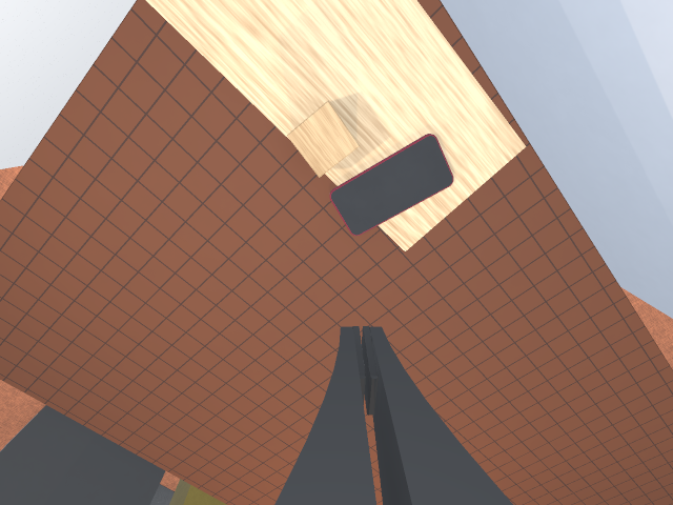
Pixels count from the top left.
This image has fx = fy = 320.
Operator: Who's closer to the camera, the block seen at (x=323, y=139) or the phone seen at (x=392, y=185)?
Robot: Looks like the block.
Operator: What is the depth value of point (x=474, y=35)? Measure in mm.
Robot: Roughly 1005 mm from the viewpoint.
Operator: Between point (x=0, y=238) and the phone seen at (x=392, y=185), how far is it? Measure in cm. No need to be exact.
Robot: That's roughly 57 cm.
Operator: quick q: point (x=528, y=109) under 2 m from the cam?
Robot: Yes.
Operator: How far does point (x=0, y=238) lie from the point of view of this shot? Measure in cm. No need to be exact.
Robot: 46 cm, roughly.
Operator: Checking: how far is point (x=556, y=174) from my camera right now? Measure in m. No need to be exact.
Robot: About 1.21 m from the camera.
